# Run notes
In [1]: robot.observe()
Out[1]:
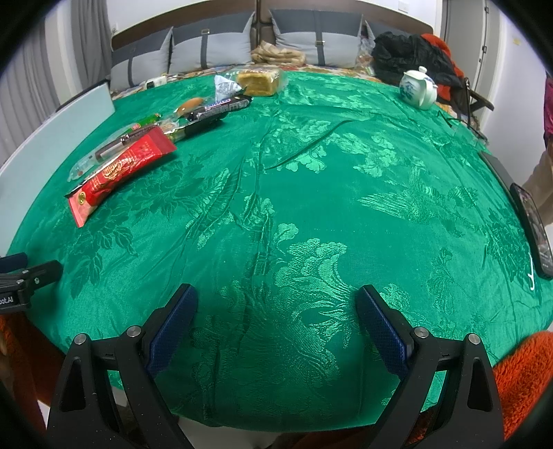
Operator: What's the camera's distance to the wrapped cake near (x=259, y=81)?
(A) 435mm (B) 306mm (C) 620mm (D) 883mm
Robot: (B) 306mm
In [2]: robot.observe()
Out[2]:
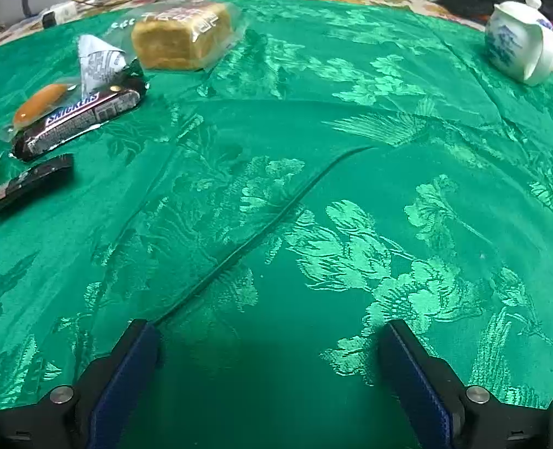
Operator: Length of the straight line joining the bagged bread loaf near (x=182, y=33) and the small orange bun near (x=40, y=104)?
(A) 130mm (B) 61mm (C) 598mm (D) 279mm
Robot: (A) 130mm
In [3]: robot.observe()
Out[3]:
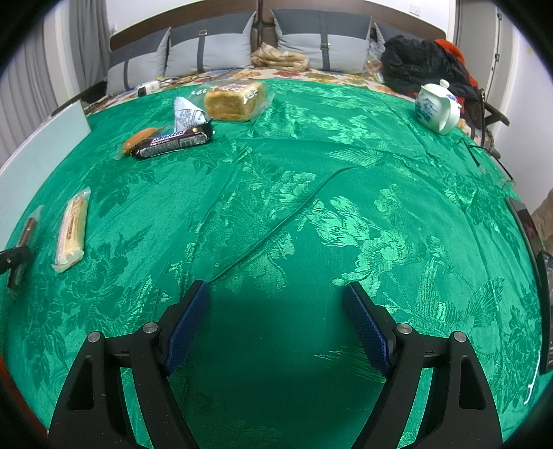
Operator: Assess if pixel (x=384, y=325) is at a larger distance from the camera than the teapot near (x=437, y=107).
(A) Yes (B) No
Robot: (B) No
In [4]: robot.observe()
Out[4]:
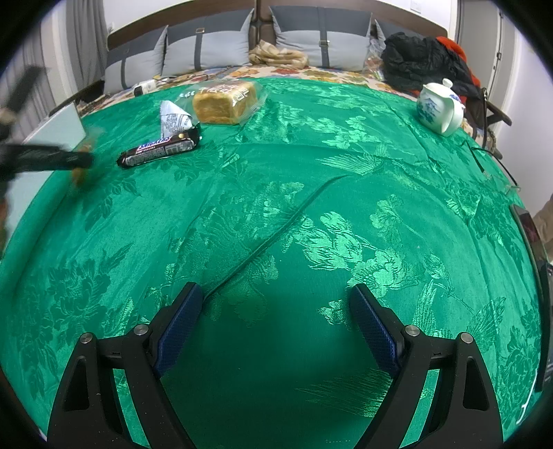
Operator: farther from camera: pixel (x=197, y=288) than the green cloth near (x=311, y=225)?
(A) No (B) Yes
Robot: (A) No
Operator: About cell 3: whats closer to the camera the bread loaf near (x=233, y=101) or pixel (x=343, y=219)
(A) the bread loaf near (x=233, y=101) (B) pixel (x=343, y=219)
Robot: (B) pixel (x=343, y=219)
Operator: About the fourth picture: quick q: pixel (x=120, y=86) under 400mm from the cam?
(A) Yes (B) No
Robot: (B) No
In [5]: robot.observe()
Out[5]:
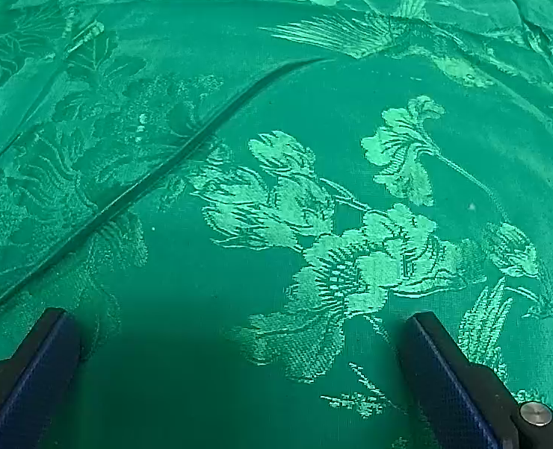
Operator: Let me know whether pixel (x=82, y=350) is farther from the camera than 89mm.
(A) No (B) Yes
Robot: (B) Yes
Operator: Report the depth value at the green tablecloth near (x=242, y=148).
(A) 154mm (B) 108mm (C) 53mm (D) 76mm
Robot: (A) 154mm
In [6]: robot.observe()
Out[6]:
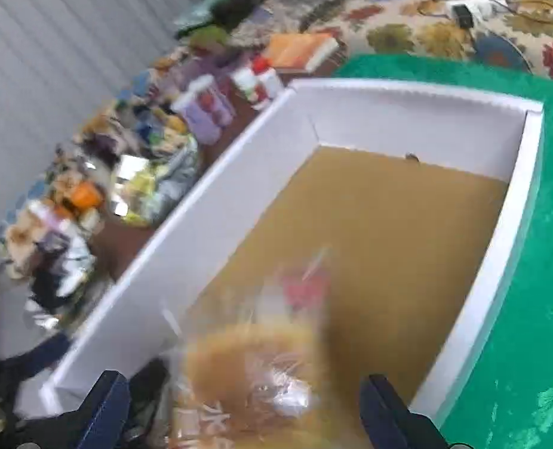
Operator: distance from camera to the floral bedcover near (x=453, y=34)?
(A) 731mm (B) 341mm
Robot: (A) 731mm
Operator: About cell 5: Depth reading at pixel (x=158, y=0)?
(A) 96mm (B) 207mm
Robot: (B) 207mm
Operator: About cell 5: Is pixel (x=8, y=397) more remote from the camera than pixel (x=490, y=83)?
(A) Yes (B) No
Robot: (B) No
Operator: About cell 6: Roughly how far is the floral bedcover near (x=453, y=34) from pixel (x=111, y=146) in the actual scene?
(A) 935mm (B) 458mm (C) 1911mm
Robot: (A) 935mm
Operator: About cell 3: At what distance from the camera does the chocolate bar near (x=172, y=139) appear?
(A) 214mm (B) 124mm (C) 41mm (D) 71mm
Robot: (A) 214mm
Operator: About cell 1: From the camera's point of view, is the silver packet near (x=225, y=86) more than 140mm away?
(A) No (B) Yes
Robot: (B) Yes
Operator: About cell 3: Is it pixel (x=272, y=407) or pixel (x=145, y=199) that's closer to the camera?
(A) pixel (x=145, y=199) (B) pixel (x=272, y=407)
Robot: (B) pixel (x=272, y=407)
